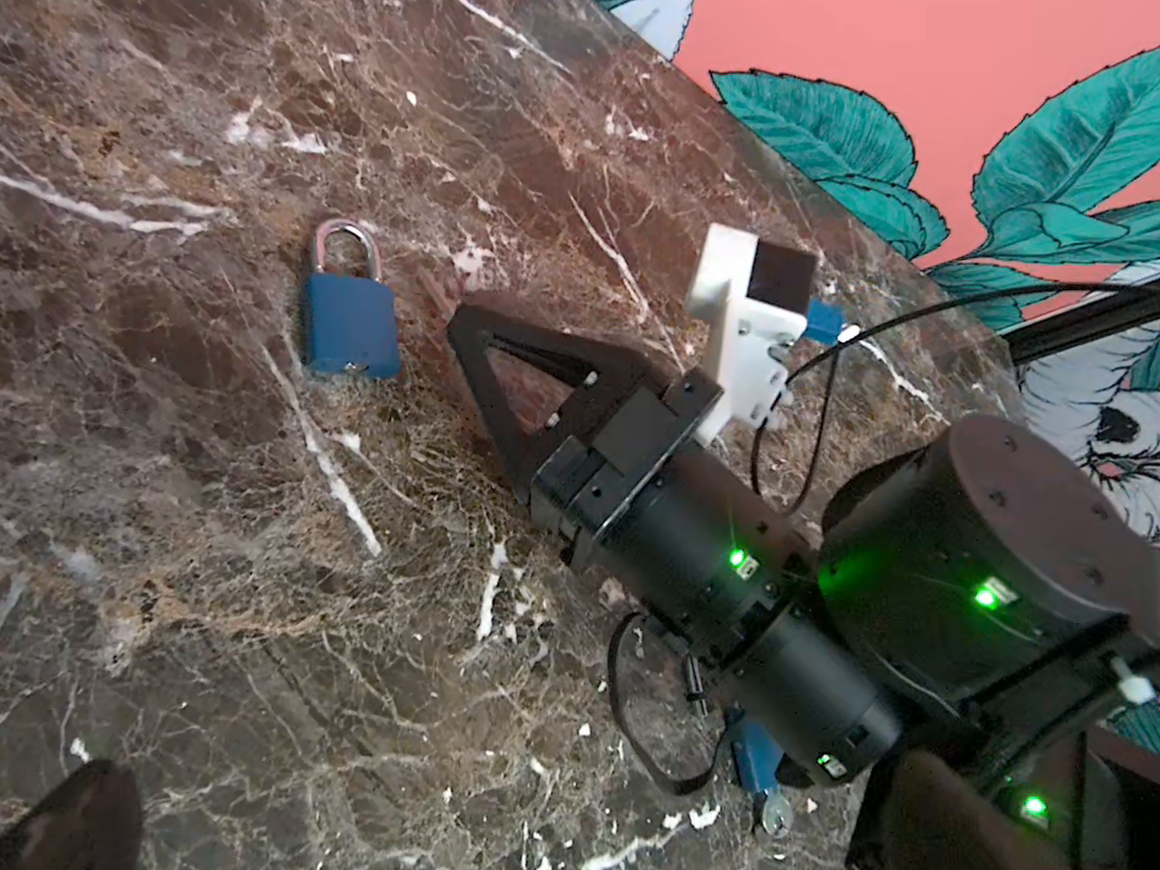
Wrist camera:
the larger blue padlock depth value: 11.7 in.
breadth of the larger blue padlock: 1.4 in.
